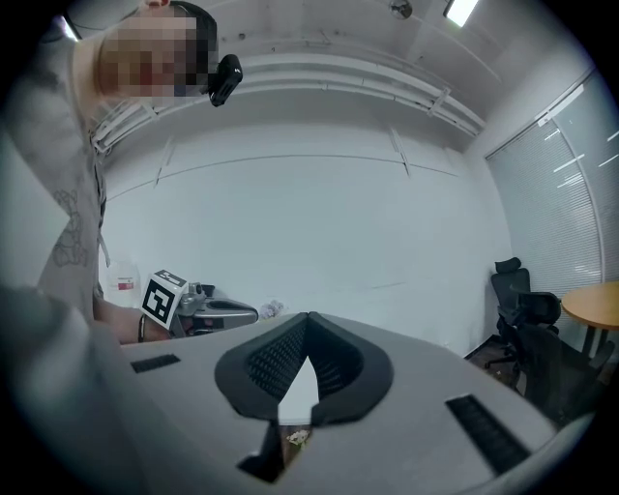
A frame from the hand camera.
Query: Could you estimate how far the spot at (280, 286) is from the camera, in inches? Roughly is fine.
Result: 34 inches.
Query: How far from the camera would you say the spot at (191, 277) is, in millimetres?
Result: 841 millimetres.
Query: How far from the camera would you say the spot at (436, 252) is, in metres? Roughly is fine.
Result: 0.97 metres.
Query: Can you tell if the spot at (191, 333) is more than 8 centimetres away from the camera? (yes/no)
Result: Yes.
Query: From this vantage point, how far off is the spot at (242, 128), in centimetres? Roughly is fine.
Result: 107 centimetres.
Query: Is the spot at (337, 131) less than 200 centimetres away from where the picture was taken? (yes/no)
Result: Yes.
